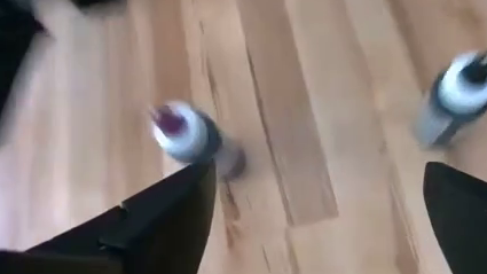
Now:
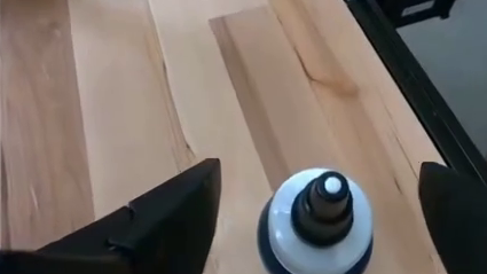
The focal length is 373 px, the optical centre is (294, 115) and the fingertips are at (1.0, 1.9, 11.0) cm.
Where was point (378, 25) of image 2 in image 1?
out of view
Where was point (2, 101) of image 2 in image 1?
[240, 14]
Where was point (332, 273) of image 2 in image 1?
[469, 109]
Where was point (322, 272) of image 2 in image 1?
[466, 108]
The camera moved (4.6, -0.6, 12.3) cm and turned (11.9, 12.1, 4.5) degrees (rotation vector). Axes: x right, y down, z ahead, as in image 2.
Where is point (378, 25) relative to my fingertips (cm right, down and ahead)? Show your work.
In image 1: out of view, so can't triangulate
Depth: about 25.4 cm
Right of the camera = (x - centre x) * depth / focal length = (378 - 294) * 25.4 / 373 = 5.7 cm
Down from the camera = (y - centre y) * depth / focal length = (25 - 115) * 25.4 / 373 = -6.1 cm
Offset = (right, down, depth) - fingertips = (5.7, -6.1, 25.4) - (1.0, 1.9, 11.0) = (4.7, -8.0, 14.4) cm
If I closed now, would that point be between the fingertips? no
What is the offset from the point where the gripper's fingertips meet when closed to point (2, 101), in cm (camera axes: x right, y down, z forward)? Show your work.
In image 1: (240, 14)
Lens distortion: small
Corrected for the turn = (240, 14) rotated by (-11.9, -12.1, -4.5) degrees = (154, 98)
Disparity in x = 154 - 2 = 152 px
Pixels from centre = 154 - 294 = -140 px
Depth = (focal length * move right - pixels from centre * move ahead) / disparity = (373 * 4.6 - (-140) * 12.3) / 152 = (1715.8 - (-1722)) / 152 = 3437.8 / 152 = 22.6 cm
Right of the camera: about -17.9 cm
Down from the camera: about -0.9 cm
Offset = (right, down, depth) - fingertips = (-17.9, -0.9, 22.6) - (1.0, 1.9, 11.0) = (-18.9, -2.8, 11.6) cm
If I closed now, would that point be between the fingertips? no
